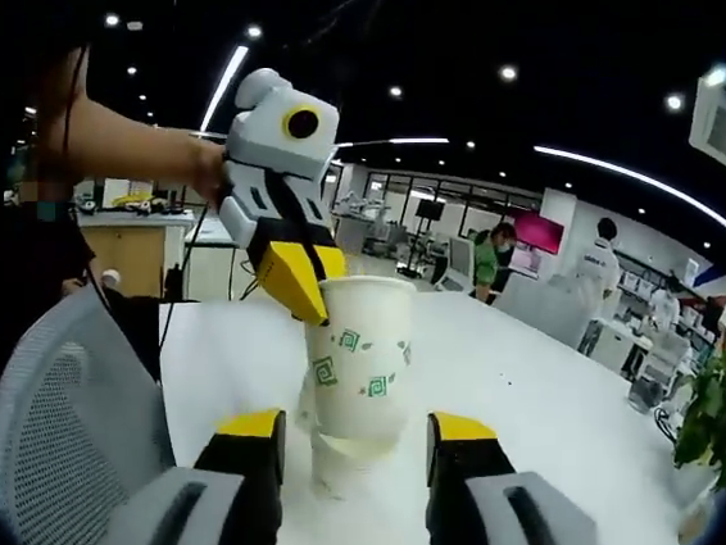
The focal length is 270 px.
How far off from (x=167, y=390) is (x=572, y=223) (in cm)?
555.3

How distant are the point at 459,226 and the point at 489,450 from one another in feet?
19.219

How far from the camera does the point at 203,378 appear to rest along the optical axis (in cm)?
31.2

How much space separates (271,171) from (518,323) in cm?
111.3

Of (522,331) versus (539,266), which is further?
(539,266)

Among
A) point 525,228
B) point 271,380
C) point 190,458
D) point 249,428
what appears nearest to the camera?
point 249,428

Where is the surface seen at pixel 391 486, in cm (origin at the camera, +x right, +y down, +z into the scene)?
(3.4, 23.5, 22.8)

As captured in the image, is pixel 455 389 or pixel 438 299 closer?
pixel 455 389

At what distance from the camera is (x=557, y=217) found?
3979 mm

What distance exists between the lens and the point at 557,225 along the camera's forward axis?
2410mm

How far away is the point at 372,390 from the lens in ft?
0.409

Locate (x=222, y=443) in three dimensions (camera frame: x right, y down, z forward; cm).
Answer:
(-4.3, 5.2, 6.2)

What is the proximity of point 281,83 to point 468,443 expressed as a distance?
0.801 ft

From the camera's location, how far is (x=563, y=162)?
10.471ft

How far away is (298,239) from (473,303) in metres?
1.121

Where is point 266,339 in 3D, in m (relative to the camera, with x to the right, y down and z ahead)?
(-0.179, 0.124, 0.469)

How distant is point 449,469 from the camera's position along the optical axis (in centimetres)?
6.3

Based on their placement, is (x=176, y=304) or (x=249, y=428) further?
(x=176, y=304)

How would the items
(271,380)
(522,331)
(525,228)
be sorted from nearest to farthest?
1. (271,380)
2. (522,331)
3. (525,228)

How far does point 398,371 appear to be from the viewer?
0.132 meters

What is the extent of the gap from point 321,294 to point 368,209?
5.417 m

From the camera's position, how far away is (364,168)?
5957 millimetres

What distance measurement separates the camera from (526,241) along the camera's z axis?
100.93 inches
